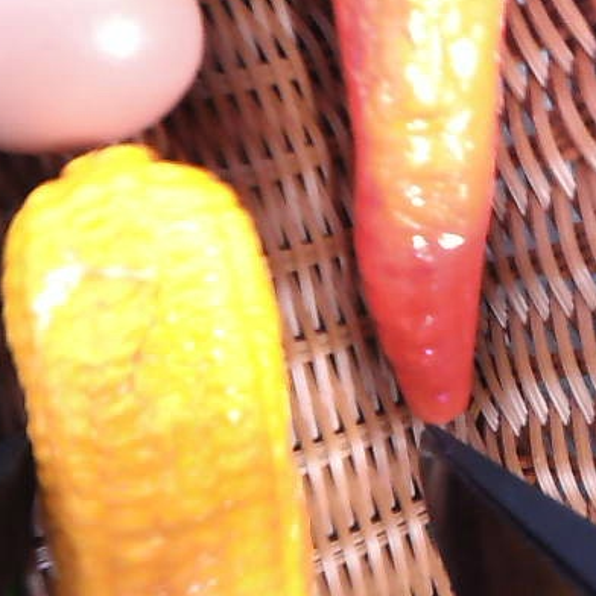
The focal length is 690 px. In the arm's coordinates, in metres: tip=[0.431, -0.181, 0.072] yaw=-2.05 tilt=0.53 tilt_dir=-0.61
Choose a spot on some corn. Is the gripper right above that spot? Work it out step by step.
Corn: at (151, 420)
Where the gripper would land: (236, 448)
Offset right in the picture ≈ -0.015 m
Offset up in the picture ≈ 0.005 m
Picture right, in the arm's axes = (cos(yaw), sin(yaw)) = (cos(-2.05), sin(-2.05)) = (-0.461, -0.887)
Picture up, in the arm's axes = (-sin(yaw), cos(yaw)) = (0.887, -0.461)
Move = offset right * picture right + offset up * picture up = -0.015 * (-0.461, -0.887) + 0.005 * (0.887, -0.461) = (0.011, 0.011) m
New position = tip + move = (0.431, -0.181) + (0.011, 0.011) = (0.442, -0.170) m
Length of the move = sqrt(0.011^2 + 0.011^2) = 0.016 m
Lined up (within 0.02 m)? 0.016 < 0.02, so yes
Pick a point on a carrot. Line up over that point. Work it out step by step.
Carrot: at (417, 145)
Where the gripper would land: (236, 448)
Offset right in the picture ≈ 0.034 m
Offset up in the picture ≈ 0.055 m
Picture right, in the arm's axes = (cos(yaw), sin(yaw)) = (cos(-2.05), sin(-2.05)) = (-0.461, -0.887)
Picture up, in the arm's axes = (-sin(yaw), cos(yaw)) = (0.887, -0.461)
Move = offset right * picture right + offset up * picture up = 0.034 * (-0.461, -0.887) + 0.055 * (0.887, -0.461) = (0.033, -0.056) m
New position = tip + move = (0.431, -0.181) + (0.033, -0.056) = (0.464, -0.237) m
Length of the move = sqrt(0.033^2 + (-0.056)^2) = 0.065 m
Already lined up (within 0.02 m)? 0.065 >= 0.02, so no
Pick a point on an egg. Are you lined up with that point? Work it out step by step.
Egg: at (38, 31)
Where the gripper would land: (236, 448)
Offset right in the picture ≈ -0.036 m
Offset up in the picture ≈ 0.074 m
Picture right, in the arm's axes = (cos(yaw), sin(yaw)) = (cos(-2.05), sin(-2.05)) = (-0.461, -0.887)
Picture up, in the arm's axes = (-sin(yaw), cos(yaw)) = (0.887, -0.461)
Move = offset right * picture right + offset up * picture up = -0.036 * (-0.461, -0.887) + 0.074 * (0.887, -0.461) = (0.082, -0.002) m
New position = tip + move = (0.431, -0.181) + (0.082, -0.002) = (0.513, -0.183) m
Length of the move = sqrt(0.082^2 + (-0.002)^2) = 0.082 m
Lined up (within 0.02 m)? 0.082 >= 0.02, so no
